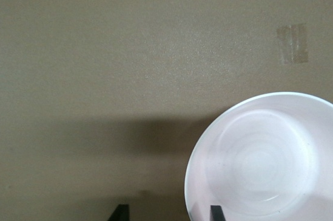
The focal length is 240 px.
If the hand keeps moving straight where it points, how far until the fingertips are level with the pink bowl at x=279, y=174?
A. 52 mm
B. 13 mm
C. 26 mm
C

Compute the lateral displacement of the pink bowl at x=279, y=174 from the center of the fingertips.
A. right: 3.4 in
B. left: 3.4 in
A

